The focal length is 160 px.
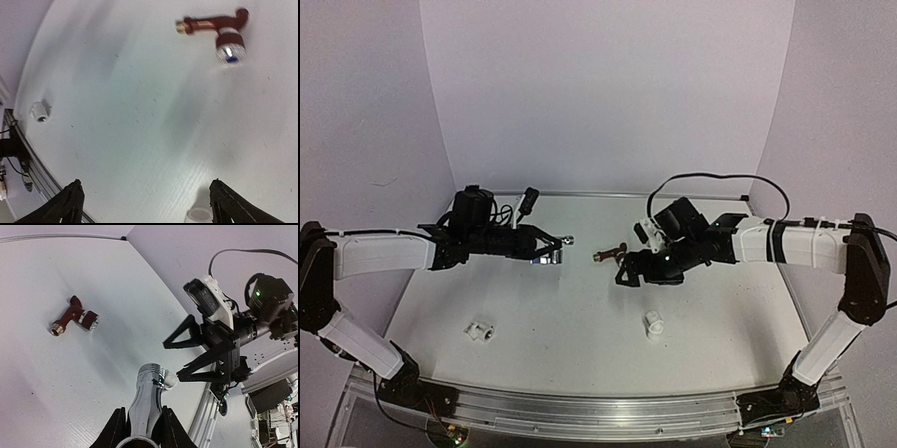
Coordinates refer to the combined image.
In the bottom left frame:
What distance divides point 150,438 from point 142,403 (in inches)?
0.90

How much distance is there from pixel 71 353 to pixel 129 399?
0.151 meters

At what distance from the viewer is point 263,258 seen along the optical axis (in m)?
0.470

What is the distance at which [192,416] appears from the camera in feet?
1.332

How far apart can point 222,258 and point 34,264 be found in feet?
2.185

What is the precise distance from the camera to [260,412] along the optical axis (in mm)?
1180

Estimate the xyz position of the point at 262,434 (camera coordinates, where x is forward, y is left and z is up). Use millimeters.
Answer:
(1094, -1219, -1051)

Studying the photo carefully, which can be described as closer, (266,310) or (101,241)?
(266,310)

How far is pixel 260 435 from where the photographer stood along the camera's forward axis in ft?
3.614

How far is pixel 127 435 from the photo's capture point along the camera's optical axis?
6.6cm

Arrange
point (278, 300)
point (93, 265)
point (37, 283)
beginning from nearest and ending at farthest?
point (278, 300) → point (37, 283) → point (93, 265)

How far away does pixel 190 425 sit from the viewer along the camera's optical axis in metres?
0.384

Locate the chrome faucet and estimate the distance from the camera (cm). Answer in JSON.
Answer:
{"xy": [148, 387], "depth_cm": 9.4}

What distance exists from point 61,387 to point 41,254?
34.3 centimetres

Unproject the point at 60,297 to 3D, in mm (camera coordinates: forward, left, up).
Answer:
(314, 189, 82)

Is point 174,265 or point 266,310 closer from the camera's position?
point 266,310

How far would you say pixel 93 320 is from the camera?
0.304 meters

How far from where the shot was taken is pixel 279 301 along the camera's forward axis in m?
0.161
